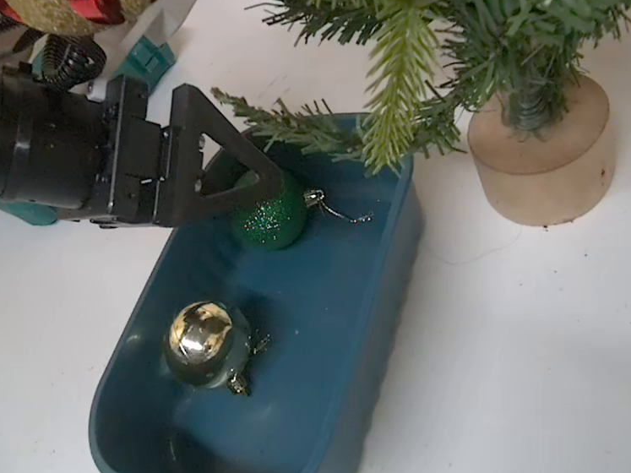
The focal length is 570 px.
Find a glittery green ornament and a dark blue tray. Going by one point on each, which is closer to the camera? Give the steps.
Glittery green ornament: pixel (269, 226), depth ≈ 41.4 cm
Dark blue tray: pixel (257, 459), depth ≈ 35.3 cm
Compare the depths: 35.3 < 41.4
Closer to the camera: dark blue tray
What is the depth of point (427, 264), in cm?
37.6
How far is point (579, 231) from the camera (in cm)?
34.1
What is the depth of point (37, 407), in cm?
47.3
